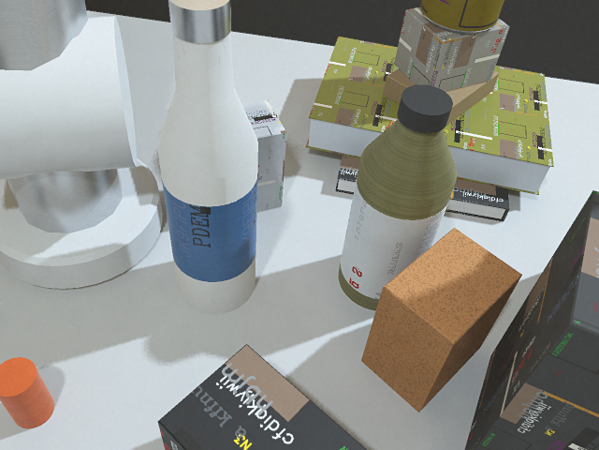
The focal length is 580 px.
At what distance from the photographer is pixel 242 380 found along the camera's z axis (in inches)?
12.40

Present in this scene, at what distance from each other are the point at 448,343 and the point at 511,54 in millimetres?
2393

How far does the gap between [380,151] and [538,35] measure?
8.388ft

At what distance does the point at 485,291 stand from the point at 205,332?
7.76 inches

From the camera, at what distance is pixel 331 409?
1.271 ft

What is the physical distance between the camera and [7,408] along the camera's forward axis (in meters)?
0.345

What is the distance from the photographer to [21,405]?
34.2cm

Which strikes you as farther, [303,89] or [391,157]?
[303,89]

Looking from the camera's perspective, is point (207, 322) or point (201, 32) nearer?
point (201, 32)

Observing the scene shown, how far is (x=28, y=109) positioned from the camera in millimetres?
340

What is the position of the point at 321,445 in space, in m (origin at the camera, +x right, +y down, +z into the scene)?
(0.011, 0.112, 0.294)

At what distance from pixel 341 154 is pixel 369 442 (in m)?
0.262

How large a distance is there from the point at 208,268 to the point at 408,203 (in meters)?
0.139

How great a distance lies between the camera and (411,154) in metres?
0.346

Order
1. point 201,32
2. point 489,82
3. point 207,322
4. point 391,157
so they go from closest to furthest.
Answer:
point 201,32
point 391,157
point 207,322
point 489,82

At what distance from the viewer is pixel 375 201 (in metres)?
0.367

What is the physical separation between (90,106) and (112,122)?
0.052 ft

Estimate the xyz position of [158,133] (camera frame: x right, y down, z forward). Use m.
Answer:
(-0.137, -0.089, 0.565)

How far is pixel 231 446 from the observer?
29.0 cm

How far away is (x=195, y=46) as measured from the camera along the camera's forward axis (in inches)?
11.23

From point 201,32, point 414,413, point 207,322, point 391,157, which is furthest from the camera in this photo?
point 207,322

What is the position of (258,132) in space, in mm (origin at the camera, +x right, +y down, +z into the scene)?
(-31, -71, 446)
